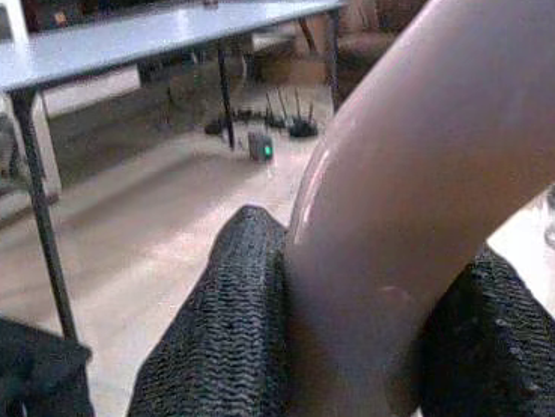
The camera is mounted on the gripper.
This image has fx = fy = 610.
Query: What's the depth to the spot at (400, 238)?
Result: 67 mm
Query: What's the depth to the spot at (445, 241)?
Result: 67 mm
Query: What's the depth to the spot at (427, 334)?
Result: 75 mm
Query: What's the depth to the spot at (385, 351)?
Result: 74 mm
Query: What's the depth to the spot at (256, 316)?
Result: 66 mm
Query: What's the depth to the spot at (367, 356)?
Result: 74 mm
